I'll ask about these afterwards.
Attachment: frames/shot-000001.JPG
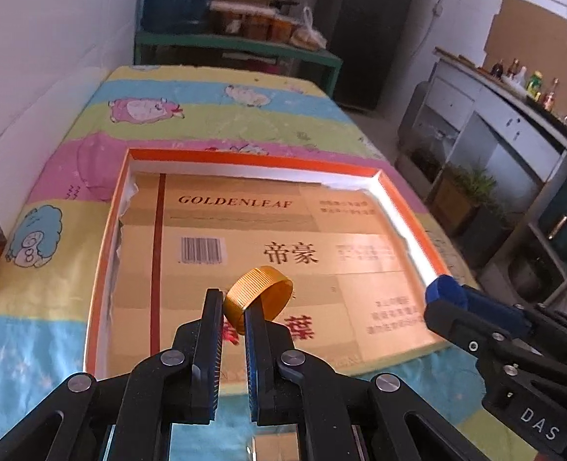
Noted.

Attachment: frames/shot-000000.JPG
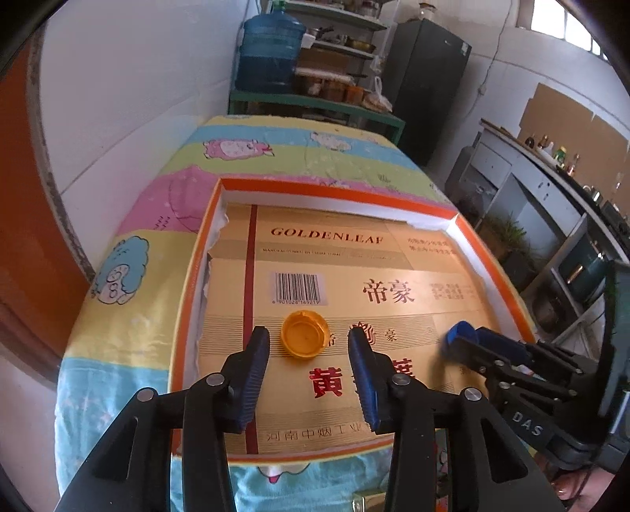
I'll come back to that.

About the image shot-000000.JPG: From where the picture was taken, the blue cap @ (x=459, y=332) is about seven inches away.
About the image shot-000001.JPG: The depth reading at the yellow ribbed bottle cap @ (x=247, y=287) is four inches.
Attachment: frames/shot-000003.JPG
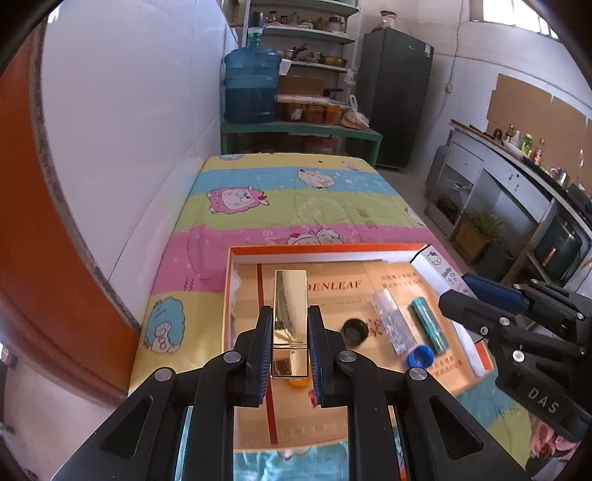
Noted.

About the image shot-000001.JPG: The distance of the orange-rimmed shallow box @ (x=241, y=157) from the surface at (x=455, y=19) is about ninety inches.
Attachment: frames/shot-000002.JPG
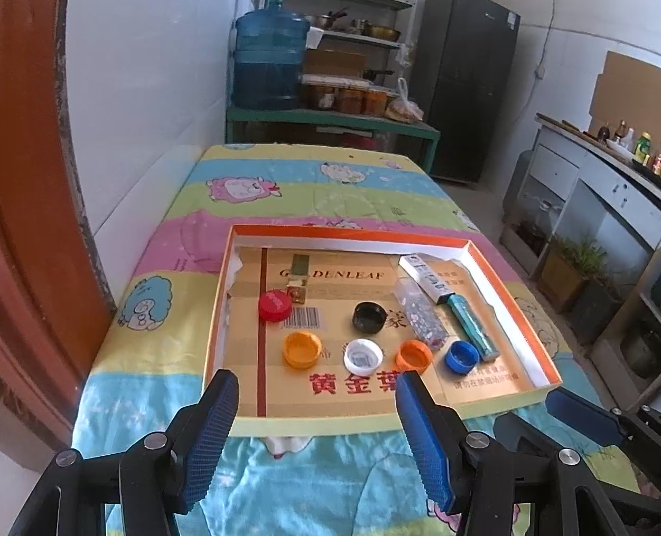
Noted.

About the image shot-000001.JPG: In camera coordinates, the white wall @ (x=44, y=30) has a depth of eight inches.
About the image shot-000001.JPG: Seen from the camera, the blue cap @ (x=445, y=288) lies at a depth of six inches.
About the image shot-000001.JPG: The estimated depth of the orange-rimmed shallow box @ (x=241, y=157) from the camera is twelve inches.
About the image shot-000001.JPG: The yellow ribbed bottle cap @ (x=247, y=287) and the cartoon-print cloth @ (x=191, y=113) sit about sixteen inches from each other.
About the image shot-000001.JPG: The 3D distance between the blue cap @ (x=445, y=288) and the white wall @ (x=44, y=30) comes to seventeen inches.
